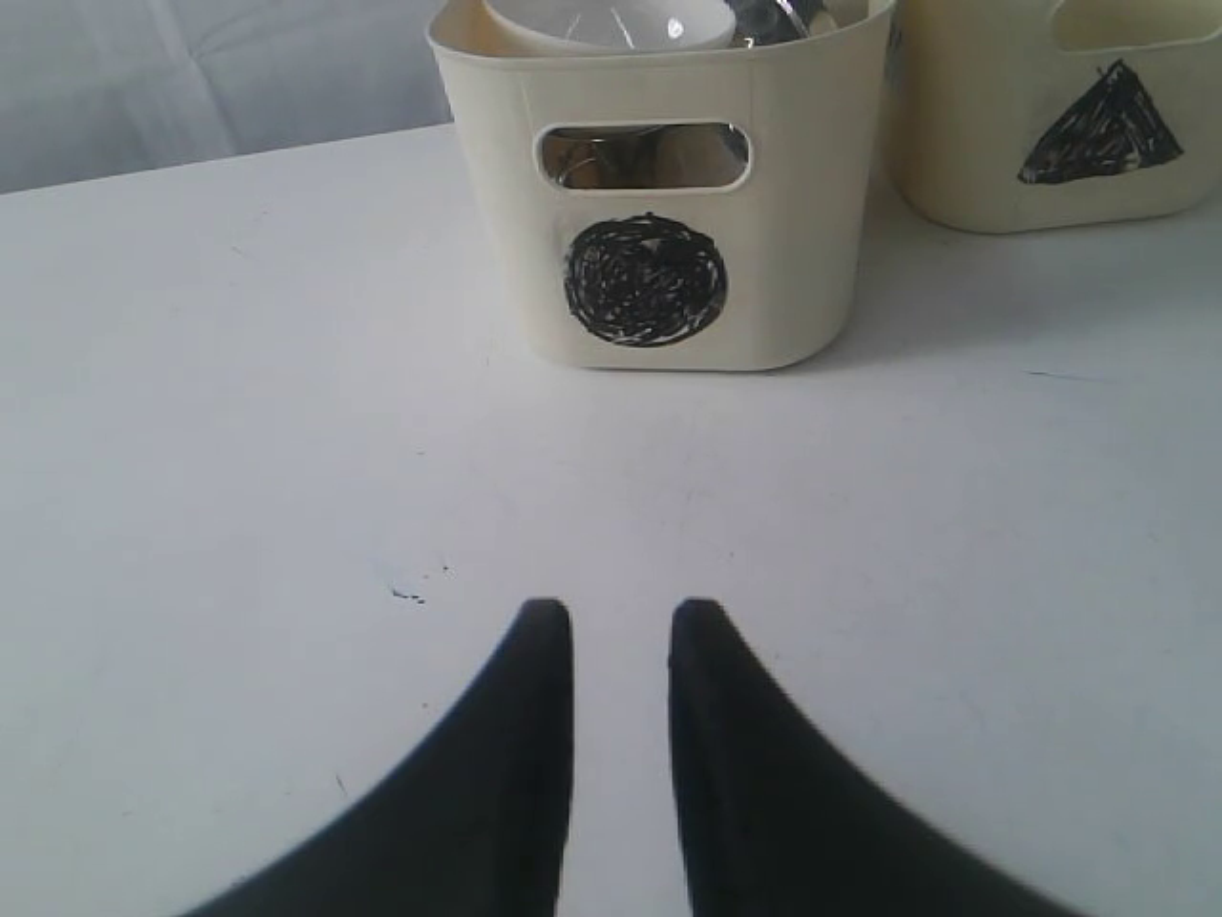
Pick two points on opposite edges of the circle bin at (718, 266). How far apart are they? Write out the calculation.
Real size ≈ 15.6 cm
Opposite edges: (474, 185), (865, 185)
Apparent size = 865 − 474 = 391 px
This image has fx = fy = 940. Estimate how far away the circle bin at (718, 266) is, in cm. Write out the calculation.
Distance = focal length × real size / apparent size = 940 × 15.6 / 391 = 37.5 cm
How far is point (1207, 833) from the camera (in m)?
0.24
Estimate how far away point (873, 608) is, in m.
0.31
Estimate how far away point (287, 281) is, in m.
0.54
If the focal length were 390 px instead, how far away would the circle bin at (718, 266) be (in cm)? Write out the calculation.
Distance = focal length × real size / apparent size = 390 × 15.6 / 391 = 15.6 cm
